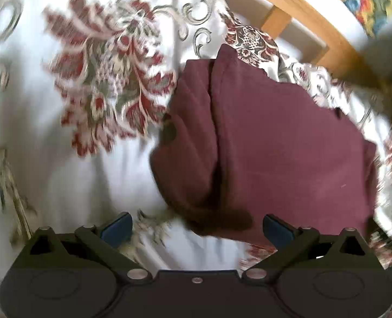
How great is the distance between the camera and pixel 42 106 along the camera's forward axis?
0.107m

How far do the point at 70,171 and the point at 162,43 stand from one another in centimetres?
17.8

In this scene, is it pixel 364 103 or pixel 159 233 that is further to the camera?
pixel 364 103

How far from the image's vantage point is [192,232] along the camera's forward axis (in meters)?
0.169

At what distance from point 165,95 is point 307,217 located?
8.80 inches

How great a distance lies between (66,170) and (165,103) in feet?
0.406

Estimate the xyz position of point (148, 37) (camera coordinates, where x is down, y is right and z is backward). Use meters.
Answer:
(-0.137, -0.054, -0.195)

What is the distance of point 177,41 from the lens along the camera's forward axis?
0.238 m

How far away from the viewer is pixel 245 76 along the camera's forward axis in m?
0.239

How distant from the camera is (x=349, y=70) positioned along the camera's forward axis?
0.420 meters

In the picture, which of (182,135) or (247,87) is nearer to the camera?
(182,135)

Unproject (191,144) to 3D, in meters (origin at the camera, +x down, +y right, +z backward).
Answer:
(-0.012, -0.004, -0.178)

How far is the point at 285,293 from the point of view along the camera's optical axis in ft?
0.150

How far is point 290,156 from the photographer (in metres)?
0.241

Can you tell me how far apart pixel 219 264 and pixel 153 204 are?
83 mm

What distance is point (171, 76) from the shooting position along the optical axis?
0.218m

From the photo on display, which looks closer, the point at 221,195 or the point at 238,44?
the point at 221,195
